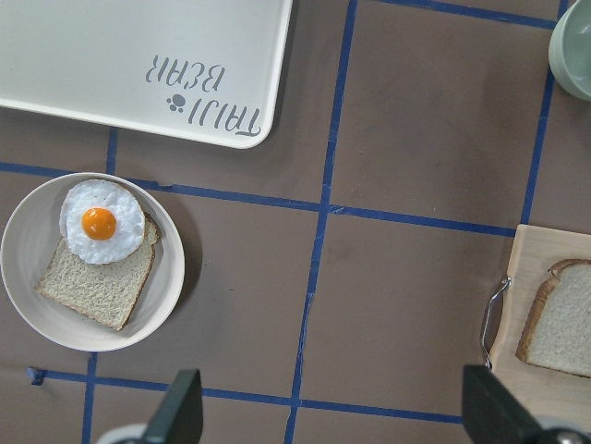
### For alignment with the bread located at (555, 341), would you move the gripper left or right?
right

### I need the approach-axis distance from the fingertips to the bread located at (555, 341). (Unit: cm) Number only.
32.4

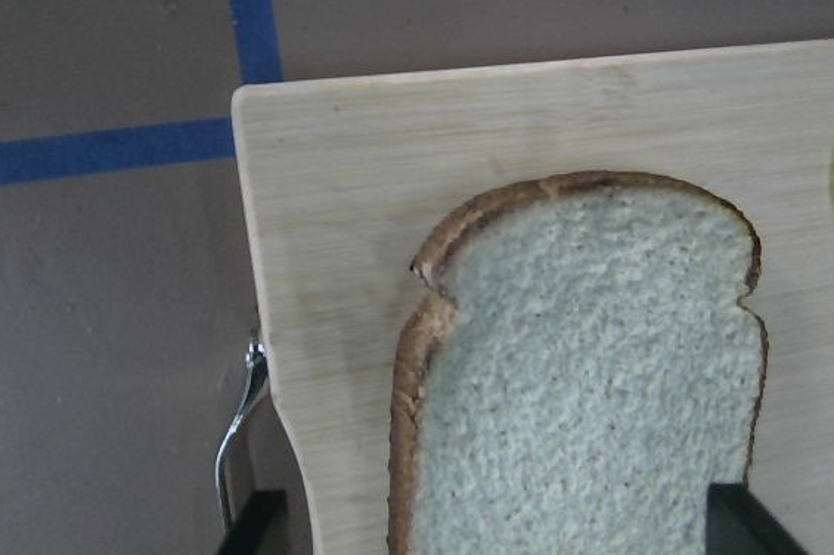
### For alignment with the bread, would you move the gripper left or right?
right

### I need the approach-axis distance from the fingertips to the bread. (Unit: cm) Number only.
2.4

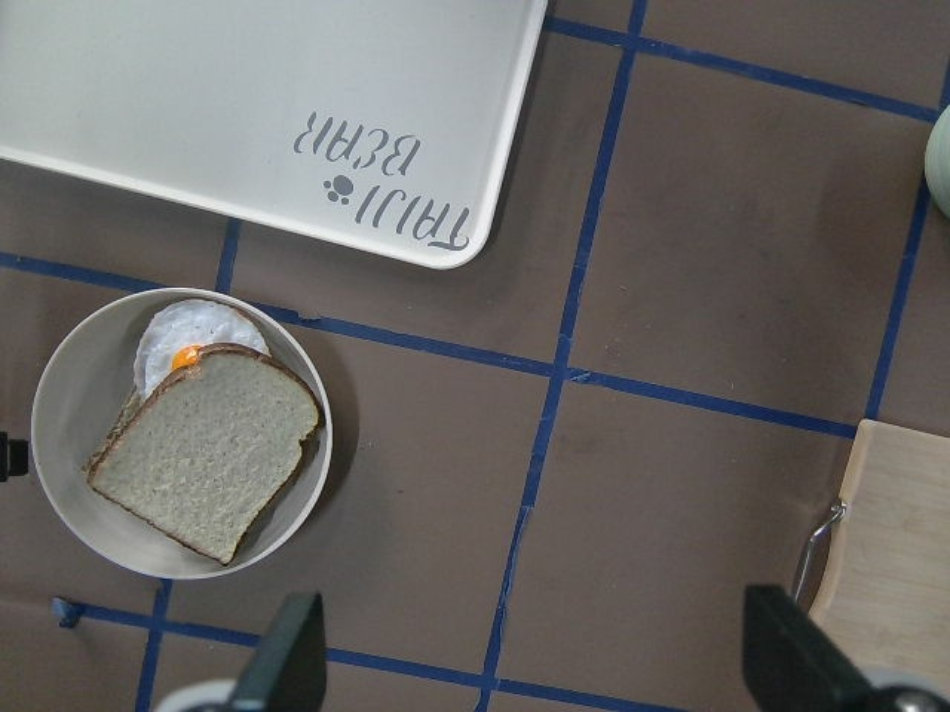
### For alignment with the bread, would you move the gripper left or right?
left

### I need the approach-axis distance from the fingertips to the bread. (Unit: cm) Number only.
29.7

